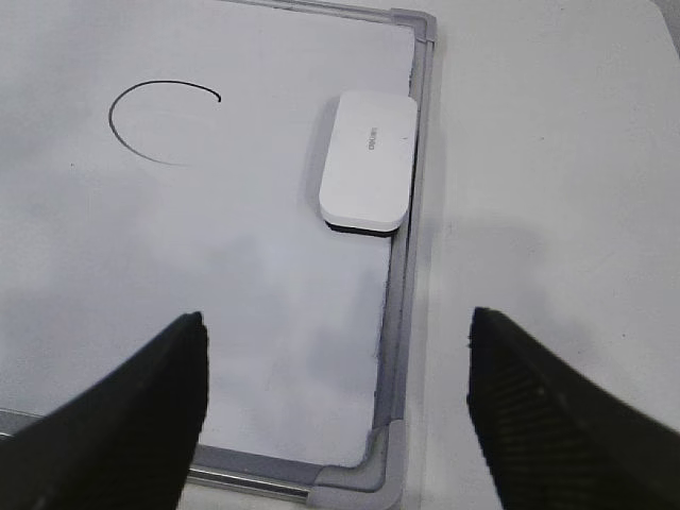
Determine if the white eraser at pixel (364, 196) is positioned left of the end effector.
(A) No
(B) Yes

A

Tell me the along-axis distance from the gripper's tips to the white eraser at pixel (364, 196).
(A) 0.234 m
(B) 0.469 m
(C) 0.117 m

A

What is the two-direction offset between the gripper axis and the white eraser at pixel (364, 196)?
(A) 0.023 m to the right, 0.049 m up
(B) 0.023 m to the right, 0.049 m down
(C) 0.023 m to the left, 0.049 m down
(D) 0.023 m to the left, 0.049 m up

B

